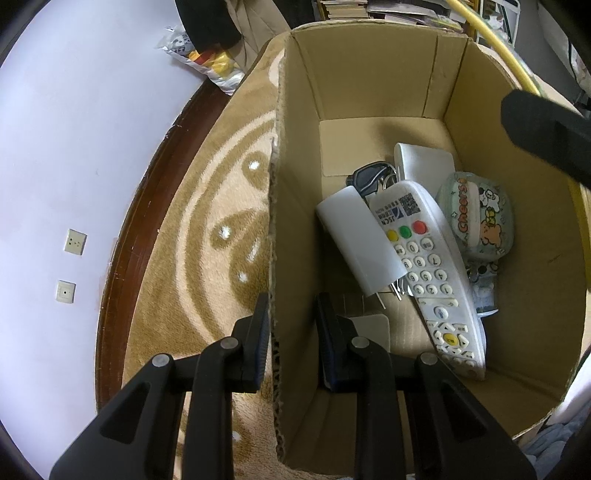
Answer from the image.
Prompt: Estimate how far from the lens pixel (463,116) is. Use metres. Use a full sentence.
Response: From where the picture was taken, pixel (463,116) is about 0.136 metres away.

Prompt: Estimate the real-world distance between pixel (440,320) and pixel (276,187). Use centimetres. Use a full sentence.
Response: The segment joining pixel (440,320) and pixel (276,187) has a length of 12.4 centimetres.

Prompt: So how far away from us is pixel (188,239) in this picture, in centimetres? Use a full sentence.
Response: The estimated depth of pixel (188,239) from the camera is 22.8 centimetres.

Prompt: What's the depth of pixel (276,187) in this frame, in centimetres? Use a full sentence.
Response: Pixel (276,187) appears at a camera distance of 7.6 centimetres.

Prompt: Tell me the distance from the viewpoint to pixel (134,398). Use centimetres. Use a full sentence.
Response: From the lens, pixel (134,398) is about 4.6 centimetres away.

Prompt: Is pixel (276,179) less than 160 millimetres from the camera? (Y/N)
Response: Y

